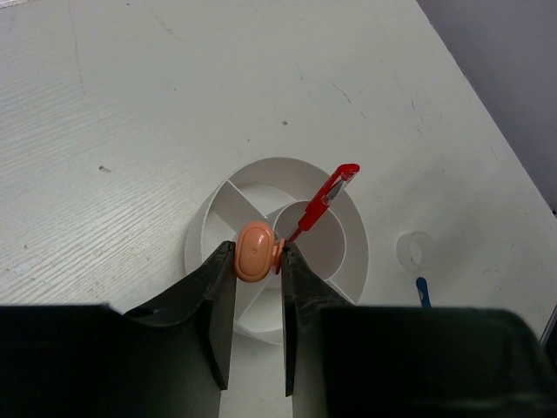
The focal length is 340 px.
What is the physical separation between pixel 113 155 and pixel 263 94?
0.18 metres

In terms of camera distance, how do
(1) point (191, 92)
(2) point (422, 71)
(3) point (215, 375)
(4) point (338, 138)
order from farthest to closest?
(2) point (422, 71), (4) point (338, 138), (1) point (191, 92), (3) point (215, 375)

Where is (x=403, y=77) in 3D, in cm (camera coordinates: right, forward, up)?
(20.3, 52.4, 20.8)

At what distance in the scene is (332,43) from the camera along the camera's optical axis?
473 mm

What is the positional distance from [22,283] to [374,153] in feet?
1.34

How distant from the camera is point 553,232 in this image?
1.980ft

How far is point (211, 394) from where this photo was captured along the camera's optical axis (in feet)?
0.30

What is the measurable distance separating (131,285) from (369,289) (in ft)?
0.86

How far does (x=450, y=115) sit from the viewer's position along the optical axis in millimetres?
552

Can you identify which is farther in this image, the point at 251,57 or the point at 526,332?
the point at 251,57

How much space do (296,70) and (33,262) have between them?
0.35 metres

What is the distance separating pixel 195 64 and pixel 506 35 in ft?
1.77

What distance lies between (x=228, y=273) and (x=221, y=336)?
0.073ft

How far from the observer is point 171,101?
1.160 feet

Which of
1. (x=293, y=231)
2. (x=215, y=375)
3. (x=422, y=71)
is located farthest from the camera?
(x=422, y=71)

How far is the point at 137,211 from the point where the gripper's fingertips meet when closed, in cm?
20.5

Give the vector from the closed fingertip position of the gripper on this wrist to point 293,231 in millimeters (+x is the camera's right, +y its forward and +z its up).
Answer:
(23, 122, 2)

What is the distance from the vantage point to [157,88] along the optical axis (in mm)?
350

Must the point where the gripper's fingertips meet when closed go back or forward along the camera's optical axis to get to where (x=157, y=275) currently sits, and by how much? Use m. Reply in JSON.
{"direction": "forward", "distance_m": 0.161}

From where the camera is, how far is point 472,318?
3.3cm

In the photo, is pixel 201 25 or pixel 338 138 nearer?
pixel 201 25

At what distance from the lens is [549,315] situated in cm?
54.3

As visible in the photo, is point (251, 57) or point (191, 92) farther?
point (251, 57)

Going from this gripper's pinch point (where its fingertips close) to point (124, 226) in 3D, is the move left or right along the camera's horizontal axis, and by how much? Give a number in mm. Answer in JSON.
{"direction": "left", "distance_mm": 128}

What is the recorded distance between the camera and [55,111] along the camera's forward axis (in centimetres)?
30.4

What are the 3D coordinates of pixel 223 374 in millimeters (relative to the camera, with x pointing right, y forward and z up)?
(-16, 110, -53)

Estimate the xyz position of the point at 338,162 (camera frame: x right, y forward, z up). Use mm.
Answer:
(83, 429, 63)
